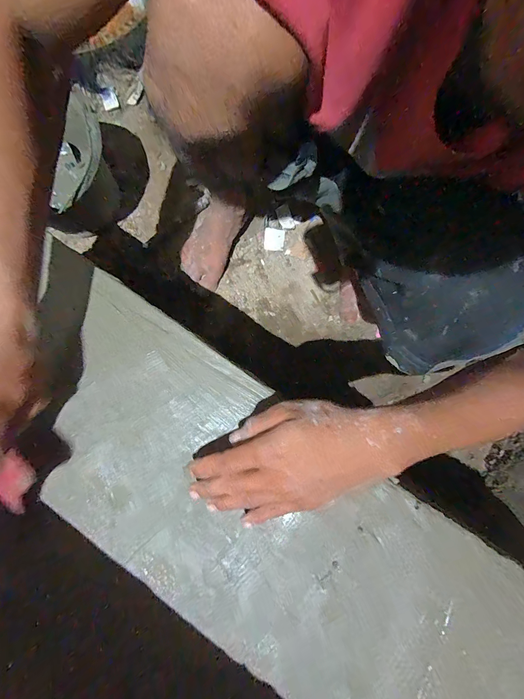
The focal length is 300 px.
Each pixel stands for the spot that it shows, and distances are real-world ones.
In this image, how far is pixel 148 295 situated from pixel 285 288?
10.96 inches

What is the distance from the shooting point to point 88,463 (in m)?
0.337

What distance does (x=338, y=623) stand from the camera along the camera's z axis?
30.8 cm

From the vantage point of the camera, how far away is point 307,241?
644 millimetres

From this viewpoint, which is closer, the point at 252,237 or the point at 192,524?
the point at 192,524

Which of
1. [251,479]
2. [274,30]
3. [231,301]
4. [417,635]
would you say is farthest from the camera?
[231,301]

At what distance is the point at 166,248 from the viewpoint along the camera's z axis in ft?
2.074

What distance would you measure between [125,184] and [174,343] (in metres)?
0.484

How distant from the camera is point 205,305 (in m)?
0.604

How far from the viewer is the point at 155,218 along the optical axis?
66.3cm

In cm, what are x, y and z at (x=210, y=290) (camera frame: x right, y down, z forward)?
(-10.4, -12.1, 61.5)

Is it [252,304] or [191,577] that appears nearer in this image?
[191,577]

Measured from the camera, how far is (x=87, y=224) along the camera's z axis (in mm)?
608

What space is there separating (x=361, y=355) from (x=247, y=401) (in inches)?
13.73

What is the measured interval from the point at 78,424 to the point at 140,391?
7.7 centimetres

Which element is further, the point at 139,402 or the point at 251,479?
the point at 139,402

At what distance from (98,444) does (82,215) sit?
1.601 feet

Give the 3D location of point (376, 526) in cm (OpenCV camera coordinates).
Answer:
(12.0, 18.5, 32.5)

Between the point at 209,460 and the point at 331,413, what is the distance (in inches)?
4.85

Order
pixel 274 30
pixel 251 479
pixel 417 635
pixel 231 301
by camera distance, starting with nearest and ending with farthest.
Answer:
pixel 274 30 < pixel 251 479 < pixel 417 635 < pixel 231 301

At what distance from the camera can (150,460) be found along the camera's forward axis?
0.338m

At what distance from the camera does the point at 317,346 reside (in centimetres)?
61.5

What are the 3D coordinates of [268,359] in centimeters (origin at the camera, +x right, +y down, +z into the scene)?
(1.3, 1.8, 59.6)
